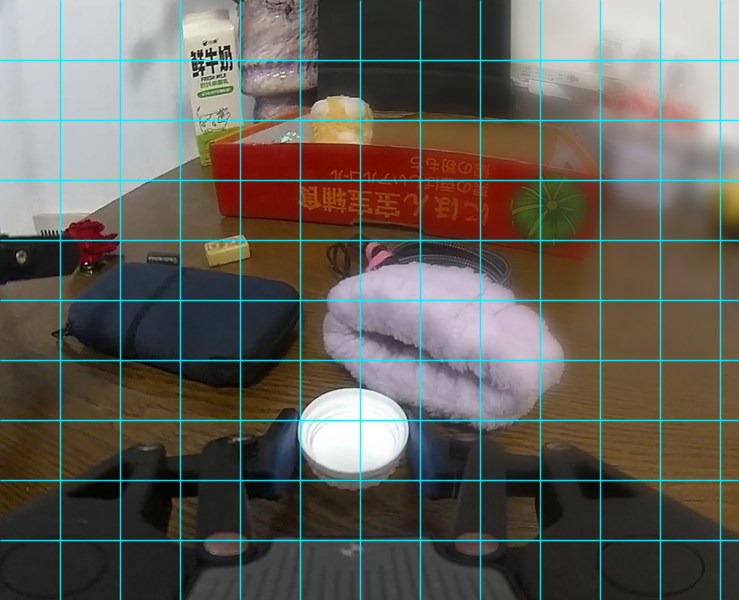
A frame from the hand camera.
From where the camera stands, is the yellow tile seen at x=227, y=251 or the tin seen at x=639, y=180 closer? Between the yellow tile seen at x=227, y=251 and the tin seen at x=639, y=180, the one more in the foreground is the yellow tile.
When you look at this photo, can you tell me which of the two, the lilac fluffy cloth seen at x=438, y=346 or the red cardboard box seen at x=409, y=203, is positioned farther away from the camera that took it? Of the lilac fluffy cloth seen at x=438, y=346 and the red cardboard box seen at x=409, y=203, the more distant from the viewpoint is the red cardboard box.
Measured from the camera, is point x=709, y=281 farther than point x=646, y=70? Nope.
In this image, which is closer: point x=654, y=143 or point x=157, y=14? From the camera's viewpoint, the closer of point x=654, y=143 and point x=157, y=14 is point x=654, y=143.
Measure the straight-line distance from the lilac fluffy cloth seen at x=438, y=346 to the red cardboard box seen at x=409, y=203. The red cardboard box seen at x=409, y=203 lies at a distance from the lilac fluffy cloth seen at x=438, y=346 of about 18.5 cm.
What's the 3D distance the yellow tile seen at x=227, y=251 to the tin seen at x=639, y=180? The direct distance between the yellow tile seen at x=227, y=251 and the tin seen at x=639, y=180 works out to 47.8 cm.
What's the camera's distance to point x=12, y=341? Point x=12, y=341 lies at roughly 21.7 cm from the camera.
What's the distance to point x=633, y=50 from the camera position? The camera sees point x=633, y=50 at a depth of 46.0 cm.
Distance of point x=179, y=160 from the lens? Measured from the camera, point x=179, y=160 is 75.6 cm away.
